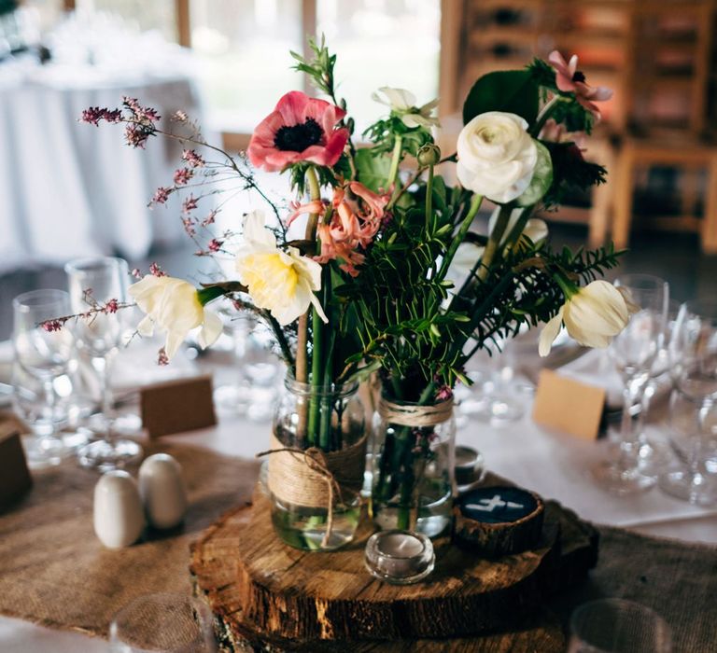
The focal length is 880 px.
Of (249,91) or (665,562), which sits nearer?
(665,562)

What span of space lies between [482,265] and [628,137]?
4.29m

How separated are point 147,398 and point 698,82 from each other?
4572 millimetres

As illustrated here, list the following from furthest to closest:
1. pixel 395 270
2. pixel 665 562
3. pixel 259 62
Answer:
pixel 259 62
pixel 665 562
pixel 395 270

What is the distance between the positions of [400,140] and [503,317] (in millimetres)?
203

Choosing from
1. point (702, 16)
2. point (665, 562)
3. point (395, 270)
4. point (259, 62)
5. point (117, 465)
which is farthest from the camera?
point (259, 62)

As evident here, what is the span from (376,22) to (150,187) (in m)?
3.03

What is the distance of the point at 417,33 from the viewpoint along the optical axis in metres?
6.34

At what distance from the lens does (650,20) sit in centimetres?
513

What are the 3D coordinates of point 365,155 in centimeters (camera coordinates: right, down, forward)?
(1, -19, 95)

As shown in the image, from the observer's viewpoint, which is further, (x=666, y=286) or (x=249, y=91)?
(x=249, y=91)

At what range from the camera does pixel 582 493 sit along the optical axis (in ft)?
4.05

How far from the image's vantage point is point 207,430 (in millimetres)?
1411

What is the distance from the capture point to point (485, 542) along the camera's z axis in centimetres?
93

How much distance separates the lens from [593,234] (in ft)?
16.3

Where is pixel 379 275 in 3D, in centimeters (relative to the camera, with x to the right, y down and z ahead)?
(2, -5, 81)

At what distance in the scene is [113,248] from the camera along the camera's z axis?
430 cm

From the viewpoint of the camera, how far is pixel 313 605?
0.86 m

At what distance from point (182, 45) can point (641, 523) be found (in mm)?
6396

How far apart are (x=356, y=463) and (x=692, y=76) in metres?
4.88

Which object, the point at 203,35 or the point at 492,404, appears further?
the point at 203,35

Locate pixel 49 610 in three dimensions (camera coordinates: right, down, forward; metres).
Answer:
(-0.35, 0.32, 0.99)

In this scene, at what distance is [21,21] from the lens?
15.7ft
